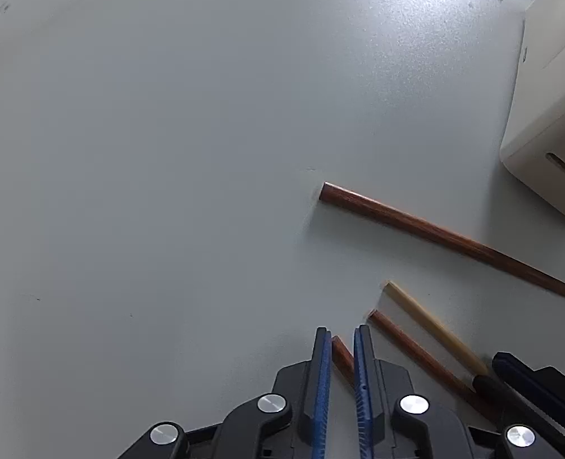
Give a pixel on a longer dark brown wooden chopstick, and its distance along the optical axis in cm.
(477, 253), 16.2 cm
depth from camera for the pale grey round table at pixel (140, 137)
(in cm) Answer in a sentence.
The pale grey round table at pixel (140, 137) is at a depth of 17.6 cm.
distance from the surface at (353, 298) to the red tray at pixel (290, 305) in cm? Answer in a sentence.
I don't see any red tray in this image.
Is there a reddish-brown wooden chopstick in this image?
Yes
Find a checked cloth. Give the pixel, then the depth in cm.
This image doesn't seem to have a checked cloth in it.
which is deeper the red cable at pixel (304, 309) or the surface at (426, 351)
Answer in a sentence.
No red cable in view, so I can't say.
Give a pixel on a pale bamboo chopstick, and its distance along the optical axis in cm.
(429, 326), 15.0 cm
